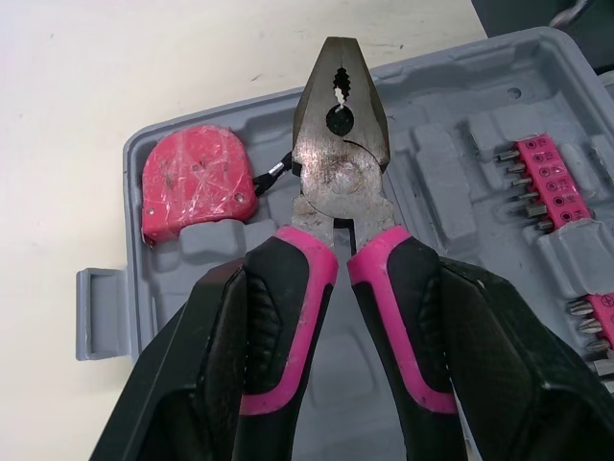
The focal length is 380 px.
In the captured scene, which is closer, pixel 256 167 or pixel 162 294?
pixel 162 294

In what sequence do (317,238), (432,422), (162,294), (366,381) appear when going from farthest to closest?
(162,294) > (366,381) > (317,238) > (432,422)

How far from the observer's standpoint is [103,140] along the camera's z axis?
0.242m

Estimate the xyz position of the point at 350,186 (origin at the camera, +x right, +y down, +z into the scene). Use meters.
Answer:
(0.011, -0.013, 0.106)

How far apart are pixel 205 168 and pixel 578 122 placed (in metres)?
0.191

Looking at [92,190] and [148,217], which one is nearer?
[148,217]

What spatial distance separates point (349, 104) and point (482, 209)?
10.9 centimetres

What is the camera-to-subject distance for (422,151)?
7.44 inches

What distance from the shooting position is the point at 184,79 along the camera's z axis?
9.84 inches

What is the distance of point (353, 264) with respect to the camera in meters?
0.090

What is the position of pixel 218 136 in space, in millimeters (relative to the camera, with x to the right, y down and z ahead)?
(-48, -51, 200)

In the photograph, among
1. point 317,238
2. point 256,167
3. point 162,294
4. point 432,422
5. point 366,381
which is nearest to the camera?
point 432,422

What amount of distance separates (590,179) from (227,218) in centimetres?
17.2

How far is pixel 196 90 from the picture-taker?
0.805ft

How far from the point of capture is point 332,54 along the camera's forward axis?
110 millimetres

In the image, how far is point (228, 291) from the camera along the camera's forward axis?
7.9 centimetres

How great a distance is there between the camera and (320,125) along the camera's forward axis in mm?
111

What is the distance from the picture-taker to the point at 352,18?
9.86 inches

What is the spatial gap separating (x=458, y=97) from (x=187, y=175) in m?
0.152

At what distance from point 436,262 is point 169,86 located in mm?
229

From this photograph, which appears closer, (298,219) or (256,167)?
(298,219)

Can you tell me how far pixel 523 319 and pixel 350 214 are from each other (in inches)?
1.94

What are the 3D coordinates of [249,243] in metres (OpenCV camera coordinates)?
(-0.030, 0.005, 0.190)
